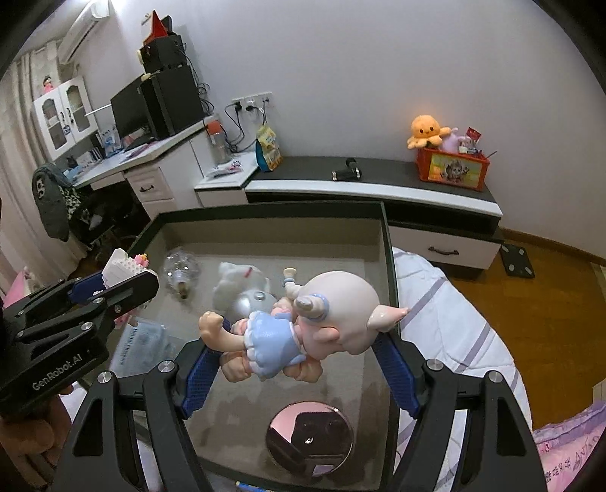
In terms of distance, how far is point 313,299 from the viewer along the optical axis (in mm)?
87

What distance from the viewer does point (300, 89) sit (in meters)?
0.935

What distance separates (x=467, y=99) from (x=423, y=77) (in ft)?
0.792

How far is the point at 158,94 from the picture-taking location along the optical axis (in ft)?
2.529

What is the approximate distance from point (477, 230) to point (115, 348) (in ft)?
3.918

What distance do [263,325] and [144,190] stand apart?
47.10 inches

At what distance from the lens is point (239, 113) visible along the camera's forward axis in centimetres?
109.7

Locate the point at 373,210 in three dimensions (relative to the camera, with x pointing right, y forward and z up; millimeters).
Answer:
(74, 217, 47)

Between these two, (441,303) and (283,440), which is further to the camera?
(441,303)

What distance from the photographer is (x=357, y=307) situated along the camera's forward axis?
0.290ft

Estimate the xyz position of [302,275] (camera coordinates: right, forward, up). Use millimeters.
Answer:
(4, 235, -16)

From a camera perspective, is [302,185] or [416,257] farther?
[302,185]

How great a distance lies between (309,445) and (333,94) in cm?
122.5

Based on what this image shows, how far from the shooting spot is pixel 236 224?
10.22 inches

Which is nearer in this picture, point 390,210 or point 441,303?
point 441,303

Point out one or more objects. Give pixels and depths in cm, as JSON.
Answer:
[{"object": "striped white cloth", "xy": [447, 310], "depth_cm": 17.9}, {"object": "round pink tin", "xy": [308, 439], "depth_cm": 9.2}]

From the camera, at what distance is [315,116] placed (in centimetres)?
102.9

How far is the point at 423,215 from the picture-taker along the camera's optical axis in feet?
2.845
